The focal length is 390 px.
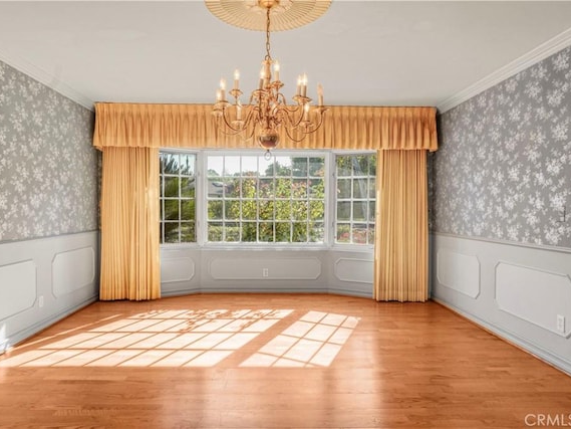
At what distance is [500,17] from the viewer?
266 cm

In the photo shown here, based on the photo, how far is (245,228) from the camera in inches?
217

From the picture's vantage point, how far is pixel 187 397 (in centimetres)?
253

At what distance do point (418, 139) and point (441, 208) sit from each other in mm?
912

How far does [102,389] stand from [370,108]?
4.06m

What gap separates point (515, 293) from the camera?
3.55m

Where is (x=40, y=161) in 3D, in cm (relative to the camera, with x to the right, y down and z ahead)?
(-237, -52, 374)

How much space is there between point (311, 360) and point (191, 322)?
1.54m

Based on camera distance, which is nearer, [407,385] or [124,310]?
[407,385]

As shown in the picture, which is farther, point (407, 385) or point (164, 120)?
point (164, 120)

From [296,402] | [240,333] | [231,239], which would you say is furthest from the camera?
[231,239]

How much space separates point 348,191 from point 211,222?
6.45 ft

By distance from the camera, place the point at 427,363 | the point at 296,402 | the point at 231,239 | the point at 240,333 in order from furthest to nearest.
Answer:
1. the point at 231,239
2. the point at 240,333
3. the point at 427,363
4. the point at 296,402

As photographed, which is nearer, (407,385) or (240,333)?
(407,385)

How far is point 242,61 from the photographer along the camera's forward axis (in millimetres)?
3384

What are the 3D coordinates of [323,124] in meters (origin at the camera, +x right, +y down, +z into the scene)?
(0.47, -1.12, 4.88)

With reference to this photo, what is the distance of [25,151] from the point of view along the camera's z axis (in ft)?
11.5

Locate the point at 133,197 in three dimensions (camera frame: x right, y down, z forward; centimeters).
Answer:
(-193, -22, 493)

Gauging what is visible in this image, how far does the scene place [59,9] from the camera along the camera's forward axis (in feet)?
8.20

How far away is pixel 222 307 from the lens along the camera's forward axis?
185 inches

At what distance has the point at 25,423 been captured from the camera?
2.22 meters

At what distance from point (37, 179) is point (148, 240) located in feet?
5.12

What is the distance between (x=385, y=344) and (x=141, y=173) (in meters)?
3.49
